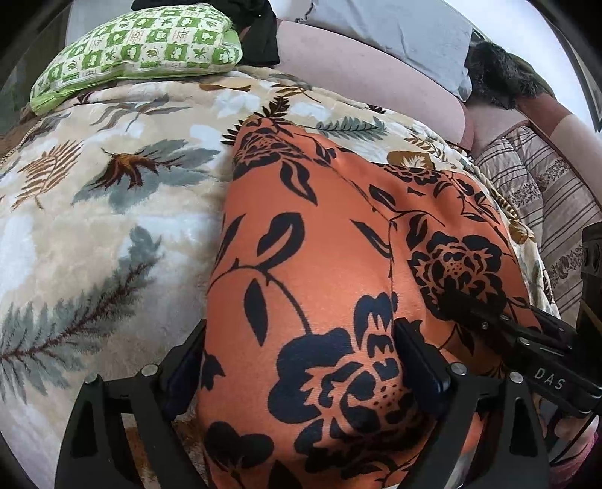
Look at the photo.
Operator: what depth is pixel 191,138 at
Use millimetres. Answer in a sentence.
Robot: Pixel 191,138 is at a depth of 224 millimetres.
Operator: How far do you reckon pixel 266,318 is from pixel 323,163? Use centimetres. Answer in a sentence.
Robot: In the real scene, pixel 266,318 and pixel 323,163 are separated by 11.8 centimetres, point to point.
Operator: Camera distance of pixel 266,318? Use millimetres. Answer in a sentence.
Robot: The estimated depth of pixel 266,318 from the camera is 66 millimetres.
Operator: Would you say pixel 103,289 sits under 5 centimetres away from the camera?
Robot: nope
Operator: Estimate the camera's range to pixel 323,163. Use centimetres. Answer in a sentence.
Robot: Pixel 323,163 lies at roughly 14.7 centimetres from the camera.
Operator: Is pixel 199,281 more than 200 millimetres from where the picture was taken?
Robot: nope
